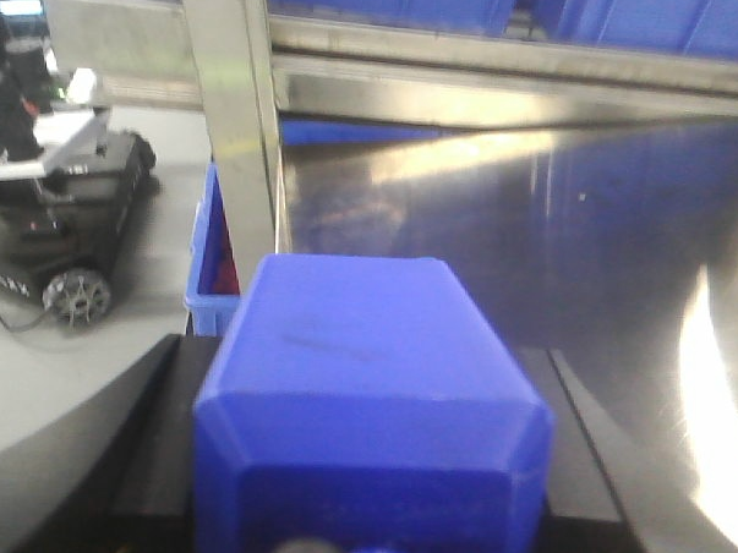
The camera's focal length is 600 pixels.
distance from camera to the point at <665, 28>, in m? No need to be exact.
0.61 metres
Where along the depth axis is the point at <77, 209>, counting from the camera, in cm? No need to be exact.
140 centimetres
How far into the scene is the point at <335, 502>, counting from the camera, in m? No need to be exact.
0.07 metres
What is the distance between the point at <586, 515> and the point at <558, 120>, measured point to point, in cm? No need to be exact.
58 centimetres
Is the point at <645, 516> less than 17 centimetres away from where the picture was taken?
Yes
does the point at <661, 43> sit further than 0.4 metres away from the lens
Yes
